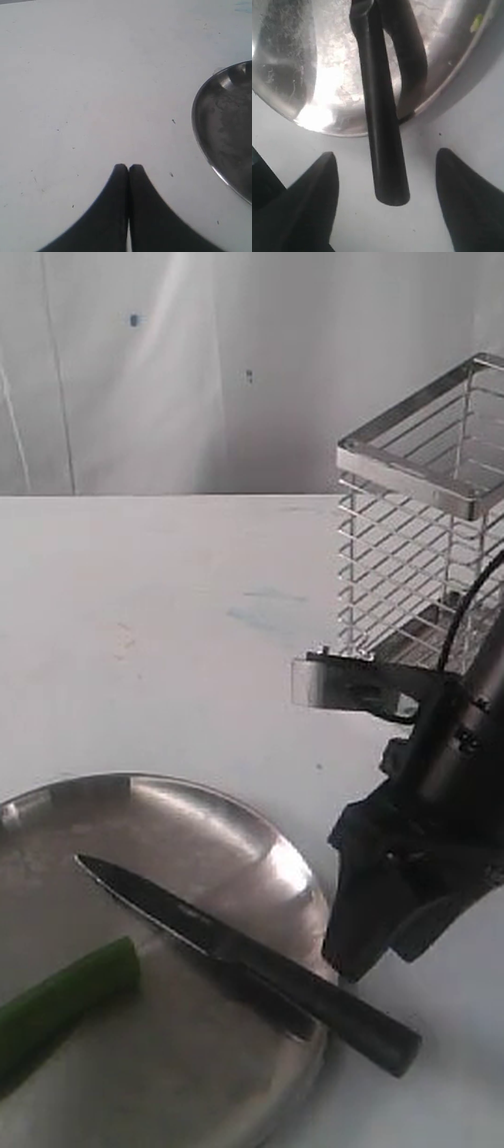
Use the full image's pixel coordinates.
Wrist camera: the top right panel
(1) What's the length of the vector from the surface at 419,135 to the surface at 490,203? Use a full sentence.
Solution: The estimated distance from the surface at 490,203 to the surface at 419,135 is 9.0 centimeters.
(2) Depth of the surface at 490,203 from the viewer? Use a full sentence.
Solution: The distance between the lens and the surface at 490,203 is 8.0 centimeters.
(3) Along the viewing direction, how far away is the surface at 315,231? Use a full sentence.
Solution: Seen from the camera, the surface at 315,231 lies at a depth of 10.3 centimeters.
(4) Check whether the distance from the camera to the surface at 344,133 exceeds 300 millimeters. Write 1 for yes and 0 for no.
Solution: 0
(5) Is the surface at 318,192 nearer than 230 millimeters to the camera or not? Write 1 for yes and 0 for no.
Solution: 1
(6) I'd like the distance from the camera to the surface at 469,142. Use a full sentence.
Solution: In this image, the depth of the surface at 469,142 is roughly 15.0 centimeters.
